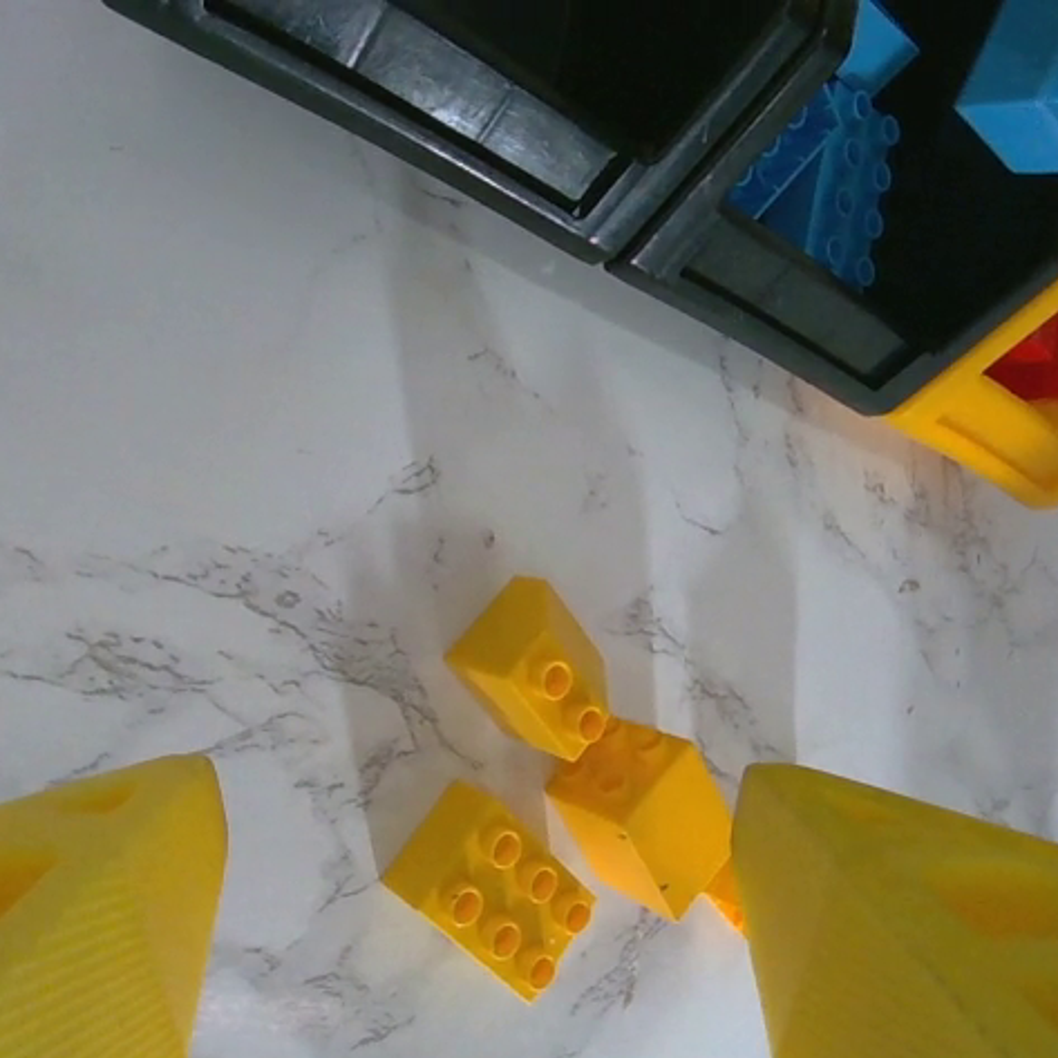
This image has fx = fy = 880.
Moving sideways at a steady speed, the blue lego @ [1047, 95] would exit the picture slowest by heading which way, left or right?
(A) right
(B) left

(B) left

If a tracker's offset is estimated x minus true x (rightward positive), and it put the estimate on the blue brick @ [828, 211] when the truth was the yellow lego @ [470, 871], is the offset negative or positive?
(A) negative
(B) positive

(B) positive

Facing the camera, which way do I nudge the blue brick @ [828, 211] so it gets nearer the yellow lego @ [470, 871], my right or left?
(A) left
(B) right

(B) right

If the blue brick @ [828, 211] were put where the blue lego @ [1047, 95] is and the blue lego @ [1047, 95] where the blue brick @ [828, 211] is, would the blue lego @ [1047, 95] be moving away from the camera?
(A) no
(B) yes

(B) yes

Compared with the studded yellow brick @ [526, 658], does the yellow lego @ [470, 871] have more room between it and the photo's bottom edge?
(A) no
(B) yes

(A) no

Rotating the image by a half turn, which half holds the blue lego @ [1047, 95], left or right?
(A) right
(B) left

(B) left

